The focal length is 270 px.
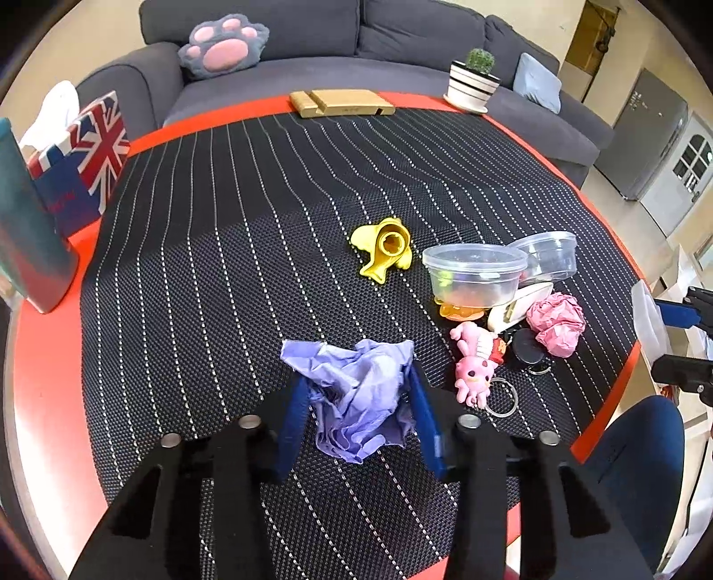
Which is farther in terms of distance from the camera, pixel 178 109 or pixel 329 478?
pixel 178 109

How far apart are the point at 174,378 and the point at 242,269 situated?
74 mm

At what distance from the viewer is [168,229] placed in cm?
15.9

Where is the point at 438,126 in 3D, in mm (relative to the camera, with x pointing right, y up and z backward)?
(110, 245, -314)

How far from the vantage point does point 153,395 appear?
107 mm

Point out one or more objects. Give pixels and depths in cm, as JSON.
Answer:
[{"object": "striped mat", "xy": [222, 249], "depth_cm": 15.4}, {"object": "crumpled purple paper", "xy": [356, 393], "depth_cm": 9.6}, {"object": "pink paper wad", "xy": [556, 323], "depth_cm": 13.2}]

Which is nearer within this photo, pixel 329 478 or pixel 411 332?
pixel 329 478

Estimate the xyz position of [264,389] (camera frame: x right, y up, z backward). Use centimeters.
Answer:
(-4.6, -4.2, -12.2)

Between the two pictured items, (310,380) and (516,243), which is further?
(516,243)

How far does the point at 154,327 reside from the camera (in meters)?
0.125

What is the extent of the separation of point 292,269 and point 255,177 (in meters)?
0.106

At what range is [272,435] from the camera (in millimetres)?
72

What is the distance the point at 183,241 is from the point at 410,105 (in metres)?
0.387

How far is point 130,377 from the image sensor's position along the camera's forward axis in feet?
0.356

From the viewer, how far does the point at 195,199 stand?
18.0 cm

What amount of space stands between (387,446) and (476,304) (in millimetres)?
82

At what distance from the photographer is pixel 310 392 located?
0.103 m

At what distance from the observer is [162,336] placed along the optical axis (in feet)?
0.406
